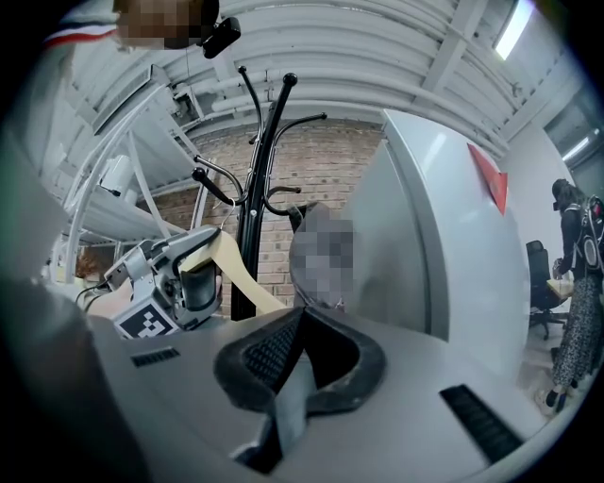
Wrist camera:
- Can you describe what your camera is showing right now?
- A fisheye view of a room shows a black coat stand with curved hooks, a pale hanger, a brick wall, a tall white cabinet and a person standing off to the right.
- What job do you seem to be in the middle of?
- Handling a clothes hanger at a coat stand
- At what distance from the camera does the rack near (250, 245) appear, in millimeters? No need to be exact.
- Roughly 272 millimetres.
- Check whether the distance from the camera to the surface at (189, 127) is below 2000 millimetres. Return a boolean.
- True
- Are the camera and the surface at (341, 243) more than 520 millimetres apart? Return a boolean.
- False
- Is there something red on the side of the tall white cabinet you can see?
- Yes, there is a red item on the cabinet's side.
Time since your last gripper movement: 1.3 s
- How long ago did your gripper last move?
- 1.3 seconds ago
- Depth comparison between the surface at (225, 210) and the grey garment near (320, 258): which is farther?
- The surface at (225, 210) is further away.
